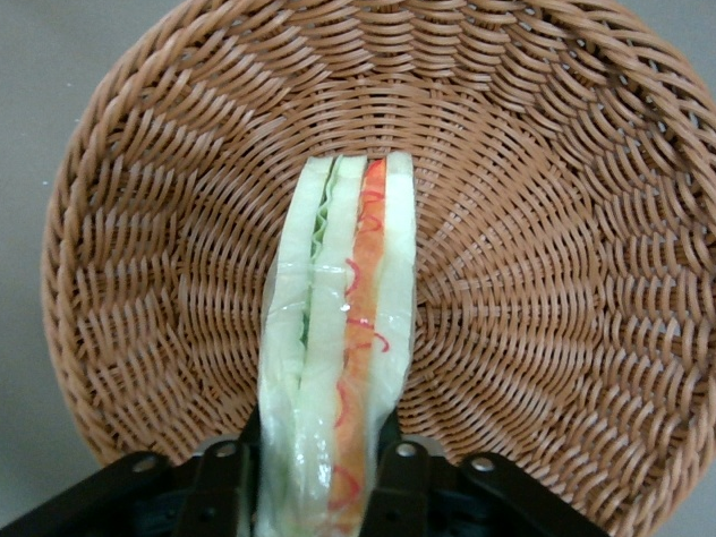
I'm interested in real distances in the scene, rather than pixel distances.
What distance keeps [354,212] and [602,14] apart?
0.109 m

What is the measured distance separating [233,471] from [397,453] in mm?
41

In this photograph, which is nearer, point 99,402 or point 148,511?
point 148,511

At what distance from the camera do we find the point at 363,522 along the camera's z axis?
3.26 inches

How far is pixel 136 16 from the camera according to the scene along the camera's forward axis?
21.6cm

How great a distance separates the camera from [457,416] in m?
0.228

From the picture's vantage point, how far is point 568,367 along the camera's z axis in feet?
0.716

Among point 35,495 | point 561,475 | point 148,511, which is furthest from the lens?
point 35,495

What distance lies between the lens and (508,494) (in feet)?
0.316

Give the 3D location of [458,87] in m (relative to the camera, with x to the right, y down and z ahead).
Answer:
(0.046, -0.083, 0.201)

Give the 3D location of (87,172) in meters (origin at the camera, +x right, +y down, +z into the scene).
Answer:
(-0.108, -0.038, 0.177)

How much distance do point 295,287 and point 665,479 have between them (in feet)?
0.563

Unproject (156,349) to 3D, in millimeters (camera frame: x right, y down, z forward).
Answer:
(-103, 41, 224)

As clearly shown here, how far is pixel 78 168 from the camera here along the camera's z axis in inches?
6.95

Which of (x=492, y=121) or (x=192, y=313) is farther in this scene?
(x=192, y=313)

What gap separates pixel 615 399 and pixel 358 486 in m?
0.150

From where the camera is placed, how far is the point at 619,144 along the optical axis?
178 millimetres

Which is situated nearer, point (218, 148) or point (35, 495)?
point (218, 148)

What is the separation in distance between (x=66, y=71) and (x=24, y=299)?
127 millimetres

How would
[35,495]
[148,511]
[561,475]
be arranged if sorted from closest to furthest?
[148,511], [561,475], [35,495]

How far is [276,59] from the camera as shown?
187mm

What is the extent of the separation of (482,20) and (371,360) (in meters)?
0.134

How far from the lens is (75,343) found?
195 millimetres
